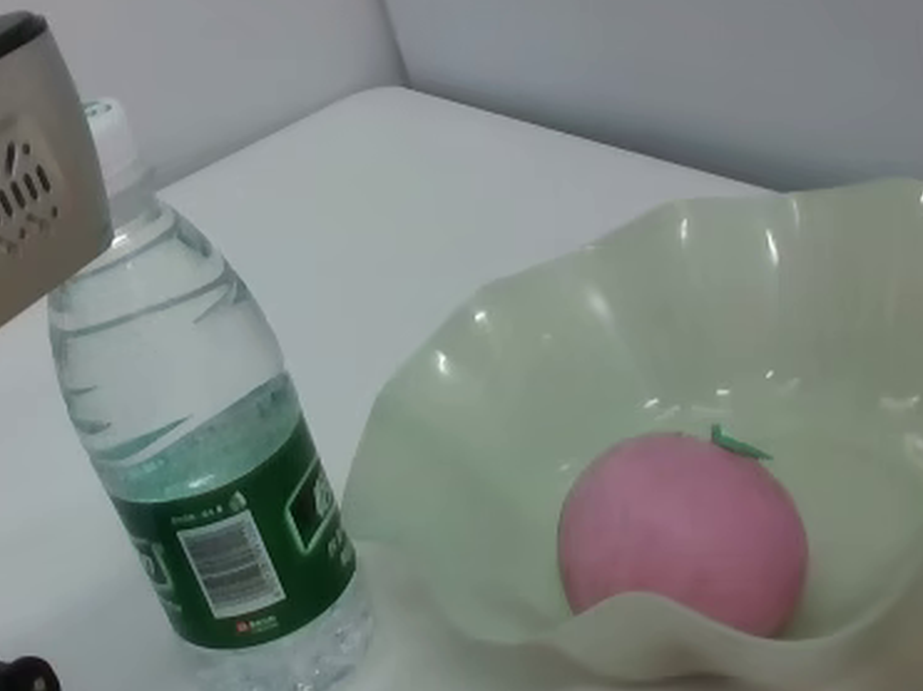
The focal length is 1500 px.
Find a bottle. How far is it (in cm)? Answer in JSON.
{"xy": [180, 396], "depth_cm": 38.9}
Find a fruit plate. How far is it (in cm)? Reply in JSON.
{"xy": [832, 326], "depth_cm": 47.6}
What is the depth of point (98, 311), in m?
0.38
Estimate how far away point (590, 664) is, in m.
0.39
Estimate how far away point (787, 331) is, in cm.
48.4
